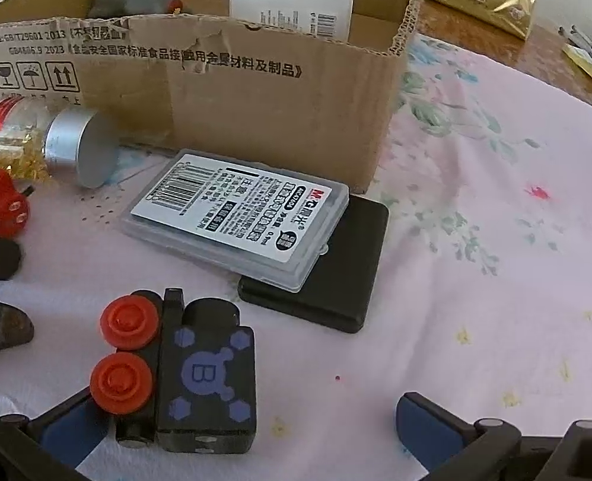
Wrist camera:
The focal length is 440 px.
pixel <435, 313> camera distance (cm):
18
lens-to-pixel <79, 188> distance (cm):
21
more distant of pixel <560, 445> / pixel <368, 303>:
pixel <368, 303>
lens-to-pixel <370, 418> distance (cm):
15
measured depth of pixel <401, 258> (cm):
19
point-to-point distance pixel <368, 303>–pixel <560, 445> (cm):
11
